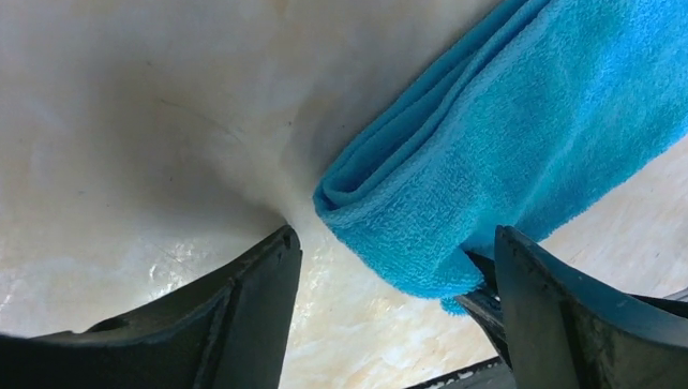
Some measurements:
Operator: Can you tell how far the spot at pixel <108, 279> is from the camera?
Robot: approximately 132 mm
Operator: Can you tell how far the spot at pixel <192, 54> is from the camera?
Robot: approximately 105 mm
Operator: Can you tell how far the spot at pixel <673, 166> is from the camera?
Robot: approximately 305 mm
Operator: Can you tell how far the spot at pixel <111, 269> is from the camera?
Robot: approximately 130 mm
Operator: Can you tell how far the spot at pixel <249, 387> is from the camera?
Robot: approximately 102 mm
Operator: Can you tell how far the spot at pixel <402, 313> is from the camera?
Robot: approximately 227 mm
